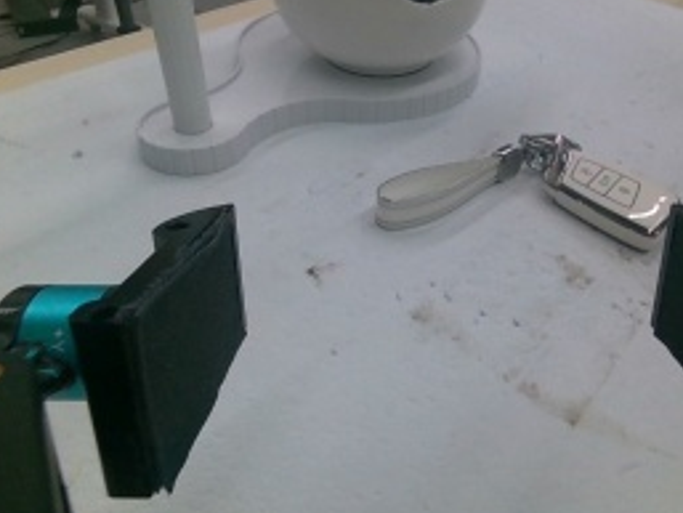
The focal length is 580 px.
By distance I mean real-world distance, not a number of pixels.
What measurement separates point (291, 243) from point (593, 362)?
14.0cm

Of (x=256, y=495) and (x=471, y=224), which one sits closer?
(x=256, y=495)

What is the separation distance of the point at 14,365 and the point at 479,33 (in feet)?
1.490

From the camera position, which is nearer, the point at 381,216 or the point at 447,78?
the point at 381,216

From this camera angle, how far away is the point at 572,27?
46.8 centimetres

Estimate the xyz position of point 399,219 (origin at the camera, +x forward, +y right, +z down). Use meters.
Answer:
(0.273, 0.028, -0.018)

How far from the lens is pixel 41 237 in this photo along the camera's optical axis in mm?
272

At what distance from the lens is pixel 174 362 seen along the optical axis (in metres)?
0.081

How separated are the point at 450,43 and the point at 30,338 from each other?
0.315 m

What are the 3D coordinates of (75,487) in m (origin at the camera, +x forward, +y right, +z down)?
(0.188, -0.081, 0.071)

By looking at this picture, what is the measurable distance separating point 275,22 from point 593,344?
32.5 centimetres

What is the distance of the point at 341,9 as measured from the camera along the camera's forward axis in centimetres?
31.2

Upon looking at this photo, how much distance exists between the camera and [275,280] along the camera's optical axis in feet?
0.828

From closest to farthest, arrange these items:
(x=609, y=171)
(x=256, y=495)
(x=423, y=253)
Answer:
(x=256, y=495) < (x=423, y=253) < (x=609, y=171)

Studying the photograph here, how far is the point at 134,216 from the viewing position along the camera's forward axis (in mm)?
283

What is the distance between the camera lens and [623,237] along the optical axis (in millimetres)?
264

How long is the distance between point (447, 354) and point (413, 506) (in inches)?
2.38

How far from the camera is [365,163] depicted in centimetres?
31.6

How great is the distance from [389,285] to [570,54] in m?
0.293

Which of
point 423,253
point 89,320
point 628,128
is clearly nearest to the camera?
point 89,320

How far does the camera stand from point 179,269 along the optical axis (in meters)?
0.083

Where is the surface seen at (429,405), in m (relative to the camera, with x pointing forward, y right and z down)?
(0.207, 0.032, 0.053)

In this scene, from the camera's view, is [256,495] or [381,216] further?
[381,216]
